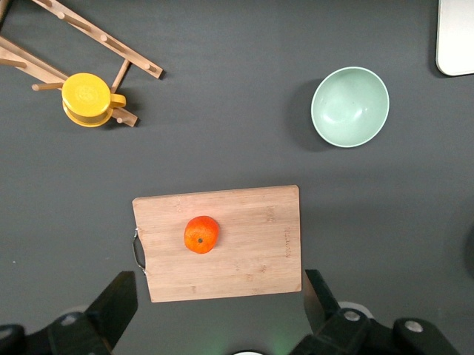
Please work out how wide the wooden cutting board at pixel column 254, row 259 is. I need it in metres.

0.324 m.

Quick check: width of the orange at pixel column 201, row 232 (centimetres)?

6.1 cm.

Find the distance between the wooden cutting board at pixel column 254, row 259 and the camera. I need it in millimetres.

601 mm.

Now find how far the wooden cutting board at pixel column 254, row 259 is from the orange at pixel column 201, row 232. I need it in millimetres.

142 mm.

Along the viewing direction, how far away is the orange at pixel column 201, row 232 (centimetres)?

52.8 cm.

